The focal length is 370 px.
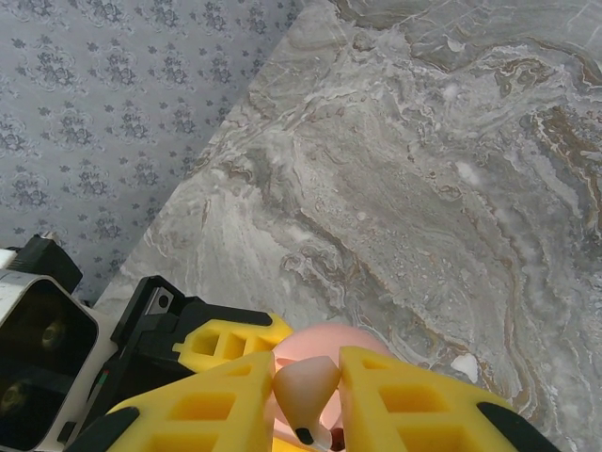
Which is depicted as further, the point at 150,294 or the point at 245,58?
the point at 245,58

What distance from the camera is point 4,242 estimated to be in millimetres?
554

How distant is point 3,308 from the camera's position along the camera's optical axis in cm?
10.0

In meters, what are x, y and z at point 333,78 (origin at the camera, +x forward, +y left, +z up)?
(0.532, -0.044, 0.213)

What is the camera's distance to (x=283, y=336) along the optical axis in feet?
0.483

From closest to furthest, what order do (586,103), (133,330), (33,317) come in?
(33,317)
(133,330)
(586,103)

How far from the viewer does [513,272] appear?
0.300 metres

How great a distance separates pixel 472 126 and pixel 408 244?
14.1 cm

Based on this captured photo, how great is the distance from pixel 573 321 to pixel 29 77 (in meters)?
0.680

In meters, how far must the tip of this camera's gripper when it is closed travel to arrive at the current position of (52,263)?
0.092

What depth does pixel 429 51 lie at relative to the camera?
45.4 cm

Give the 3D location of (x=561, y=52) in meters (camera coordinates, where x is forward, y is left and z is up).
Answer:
(0.359, -0.255, 0.171)

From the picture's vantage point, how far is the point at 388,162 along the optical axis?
16.42 inches

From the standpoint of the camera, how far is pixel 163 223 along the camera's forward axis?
24.19 inches

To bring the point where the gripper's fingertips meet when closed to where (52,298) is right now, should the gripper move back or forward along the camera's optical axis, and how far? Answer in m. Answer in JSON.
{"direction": "forward", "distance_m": 0.022}

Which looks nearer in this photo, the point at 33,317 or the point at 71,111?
the point at 33,317

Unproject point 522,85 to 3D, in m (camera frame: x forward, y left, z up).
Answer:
(0.366, -0.221, 0.141)

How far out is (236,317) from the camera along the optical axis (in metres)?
0.157

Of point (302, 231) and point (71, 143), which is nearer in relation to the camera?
point (302, 231)

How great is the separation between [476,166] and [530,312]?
0.146 meters

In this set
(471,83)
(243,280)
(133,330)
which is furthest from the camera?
(243,280)

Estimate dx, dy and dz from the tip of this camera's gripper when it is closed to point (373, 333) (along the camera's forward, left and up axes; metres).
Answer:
(0.248, -0.065, -0.065)

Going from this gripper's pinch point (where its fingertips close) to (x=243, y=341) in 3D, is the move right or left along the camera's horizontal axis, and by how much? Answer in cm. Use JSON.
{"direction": "left", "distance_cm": 2.6}

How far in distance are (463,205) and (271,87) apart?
1.298ft

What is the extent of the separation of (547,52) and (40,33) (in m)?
0.621

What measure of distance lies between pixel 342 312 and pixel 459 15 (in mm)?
390

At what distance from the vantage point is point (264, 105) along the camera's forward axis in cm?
59.9
